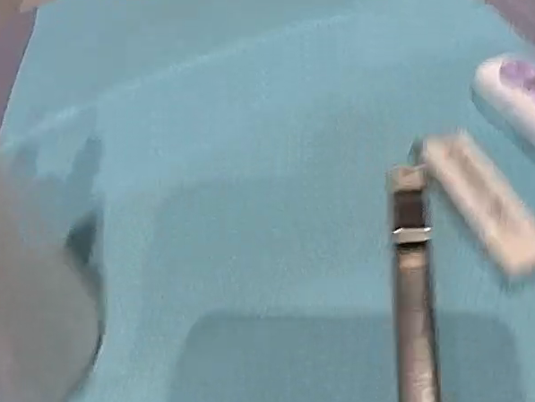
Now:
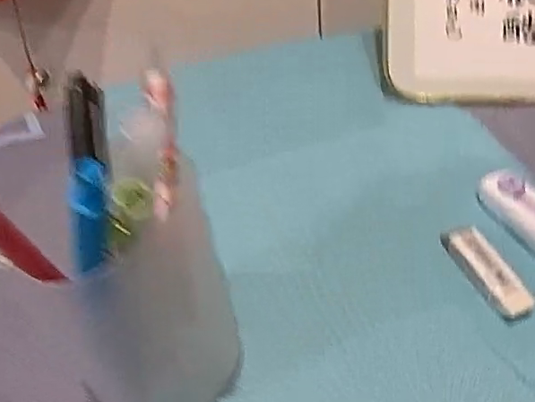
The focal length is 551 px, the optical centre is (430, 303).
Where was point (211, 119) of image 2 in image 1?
[140, 19]
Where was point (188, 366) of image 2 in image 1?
out of view
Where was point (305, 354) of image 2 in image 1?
[182, 334]
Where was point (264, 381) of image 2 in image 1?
[123, 377]
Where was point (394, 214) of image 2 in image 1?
[347, 116]
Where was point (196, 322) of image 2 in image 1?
out of view
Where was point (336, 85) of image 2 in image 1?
out of view
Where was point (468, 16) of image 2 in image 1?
out of view
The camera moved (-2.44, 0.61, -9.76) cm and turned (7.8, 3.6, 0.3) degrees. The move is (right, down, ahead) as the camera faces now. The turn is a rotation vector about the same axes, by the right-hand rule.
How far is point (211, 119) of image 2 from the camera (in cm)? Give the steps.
In image 1: (140, 19)
Lens distortion: too large to triangulate
Depth ≈ 35.7 cm
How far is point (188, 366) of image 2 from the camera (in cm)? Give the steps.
In image 1: out of view, so can't triangulate
Depth ≈ 19.1 cm
